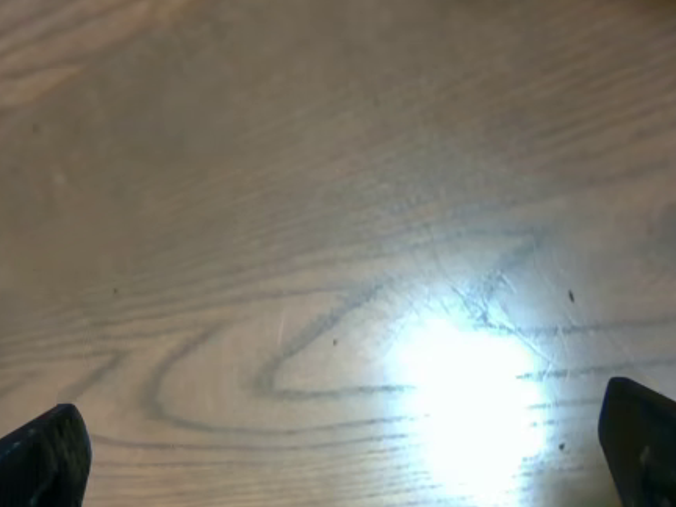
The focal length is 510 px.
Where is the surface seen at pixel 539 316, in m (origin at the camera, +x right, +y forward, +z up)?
(0.099, 0.251, -0.031)

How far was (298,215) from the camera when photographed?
28.2cm

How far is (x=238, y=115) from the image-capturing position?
27.9 cm

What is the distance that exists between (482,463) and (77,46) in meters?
0.341

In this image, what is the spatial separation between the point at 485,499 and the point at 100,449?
0.284 m

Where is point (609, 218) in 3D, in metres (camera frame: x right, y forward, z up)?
(0.122, 0.230, 0.016)

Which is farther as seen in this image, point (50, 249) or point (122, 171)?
point (50, 249)

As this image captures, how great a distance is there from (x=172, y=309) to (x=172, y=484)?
0.459ft

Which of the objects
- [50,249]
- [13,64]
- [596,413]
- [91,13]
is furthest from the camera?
[50,249]

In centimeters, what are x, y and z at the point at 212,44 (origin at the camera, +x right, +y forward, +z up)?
(-6.9, 27.4, 11.4)

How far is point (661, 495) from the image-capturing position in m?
0.083

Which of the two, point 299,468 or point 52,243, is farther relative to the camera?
point 52,243

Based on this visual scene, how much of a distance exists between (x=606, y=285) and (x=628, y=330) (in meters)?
0.024

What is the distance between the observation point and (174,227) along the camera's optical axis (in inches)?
12.27

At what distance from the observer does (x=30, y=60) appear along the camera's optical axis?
317 millimetres

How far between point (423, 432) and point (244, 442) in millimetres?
122

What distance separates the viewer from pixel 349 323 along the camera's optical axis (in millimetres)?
288

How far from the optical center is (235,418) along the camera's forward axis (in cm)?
33.3

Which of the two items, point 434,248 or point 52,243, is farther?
point 52,243

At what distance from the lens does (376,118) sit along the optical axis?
10.01 inches

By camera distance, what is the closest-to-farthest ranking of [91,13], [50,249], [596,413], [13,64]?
1. [596,413]
2. [91,13]
3. [13,64]
4. [50,249]

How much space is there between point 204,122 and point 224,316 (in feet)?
0.386

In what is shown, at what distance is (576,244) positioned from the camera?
0.238m
